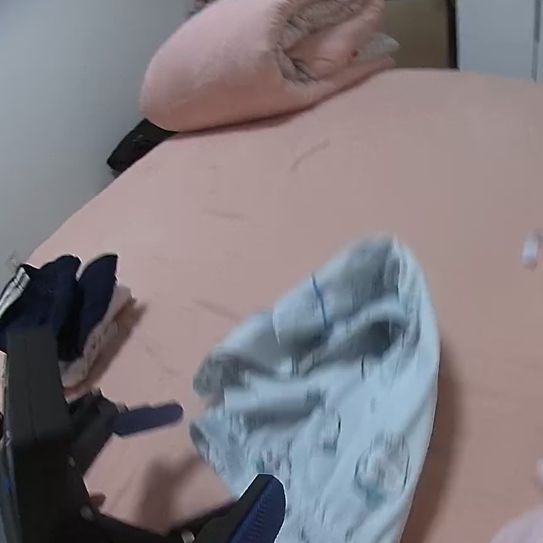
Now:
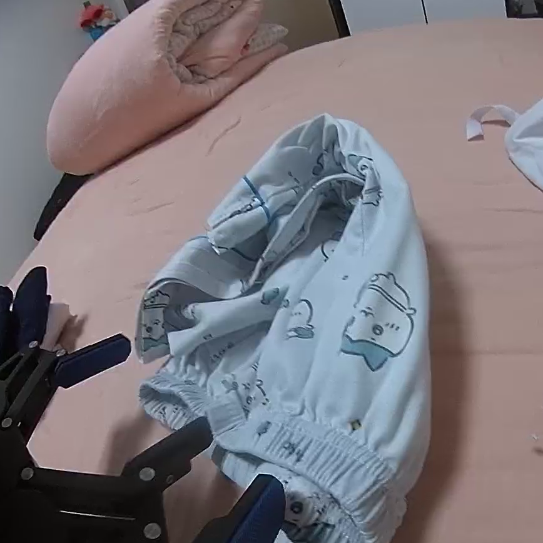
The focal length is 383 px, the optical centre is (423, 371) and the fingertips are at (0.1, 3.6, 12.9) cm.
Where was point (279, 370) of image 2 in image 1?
[305, 464]
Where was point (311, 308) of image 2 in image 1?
[340, 426]
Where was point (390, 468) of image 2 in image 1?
out of view
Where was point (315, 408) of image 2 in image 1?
[325, 511]
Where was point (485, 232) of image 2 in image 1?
[499, 379]
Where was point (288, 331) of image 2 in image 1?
[319, 438]
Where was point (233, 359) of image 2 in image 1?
[272, 431]
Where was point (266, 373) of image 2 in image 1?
[296, 458]
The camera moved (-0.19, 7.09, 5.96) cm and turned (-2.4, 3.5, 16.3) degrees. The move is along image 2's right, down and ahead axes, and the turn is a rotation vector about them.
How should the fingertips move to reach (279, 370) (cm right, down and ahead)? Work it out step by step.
Match in image 1: (305, 464)
Lens distortion: too large to triangulate
Estimated depth: about 16.2 cm
Right of the camera: about -6.4 cm
Down from the camera: about 0.0 cm
From the fingertips = (right, down, depth) - fingertips = (-6.4, 0.0, 16.2) - (0.1, 3.6, 12.9) = (-6.5, -3.6, 3.3) cm
If I closed now, would that point be between the fingertips? no
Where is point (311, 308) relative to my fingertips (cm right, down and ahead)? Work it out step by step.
Match in image 1: (340, 426)
Lens distortion: small
With the camera's turn undone = (340, 426) rotated by (2.4, -3.5, -16.3) degrees = (333, 435)
Parallax in y = 435 - 308 = 127 px
Pixels from centre = 435 - 371 = 64 px
Depth = (focal length * move down - pixels from centre * move ahead) / parallax = (383 * 7.09 - 64 * 5.96) / 127 = (2715.47 - 381.44) / 127 = 2334.03 / 127 = 18.4 cm
Right of the camera: about -5.6 cm
Down from the camera: about -3.1 cm
From the fingertips = (right, down, depth) - fingertips = (-5.6, -3.1, 18.4) - (0.1, 3.6, 12.9) = (-5.7, -6.7, 5.5) cm
If I closed now, would that point be between the fingertips? no
